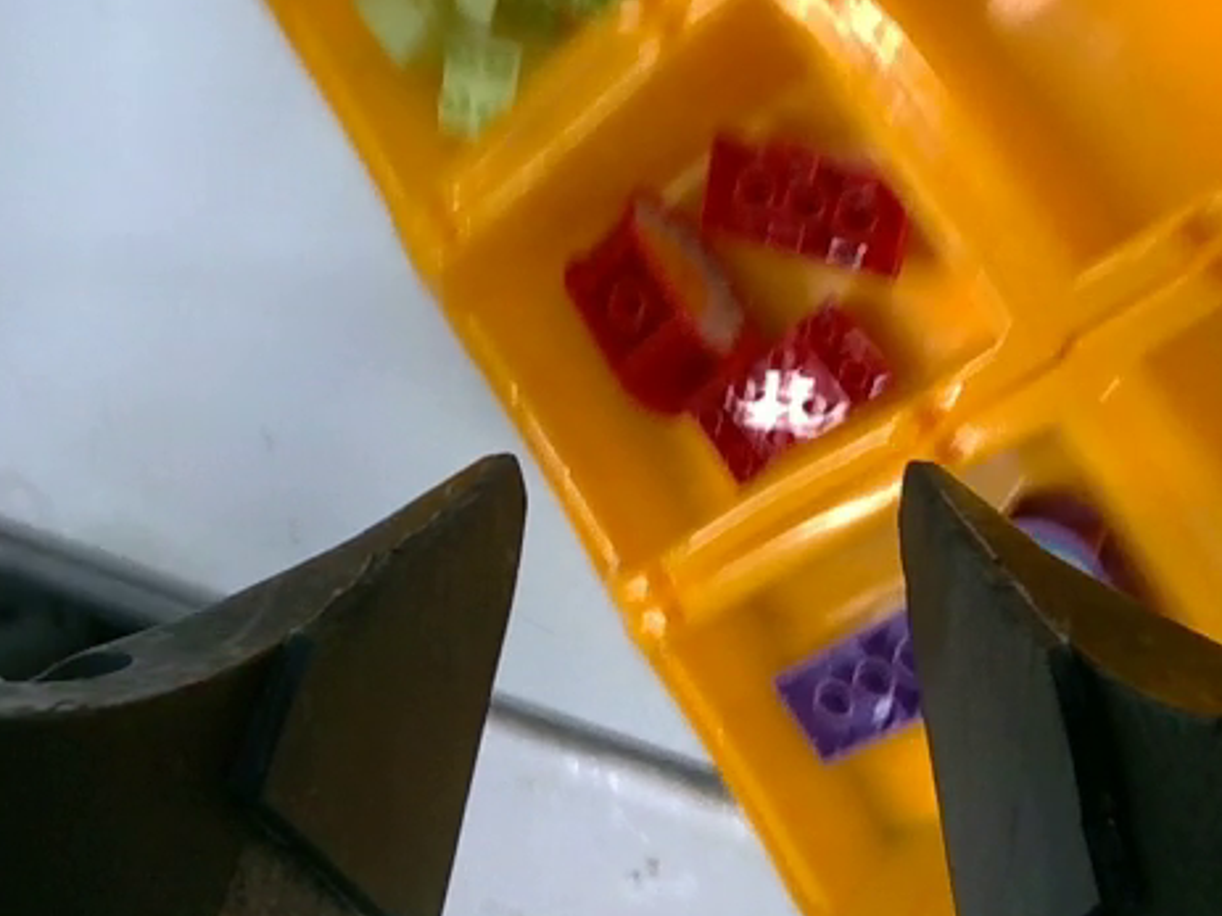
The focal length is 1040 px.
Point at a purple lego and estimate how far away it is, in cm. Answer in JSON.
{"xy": [848, 695], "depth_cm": 31.7}
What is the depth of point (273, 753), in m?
0.07
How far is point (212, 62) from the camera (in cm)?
43.2
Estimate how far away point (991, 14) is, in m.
0.29
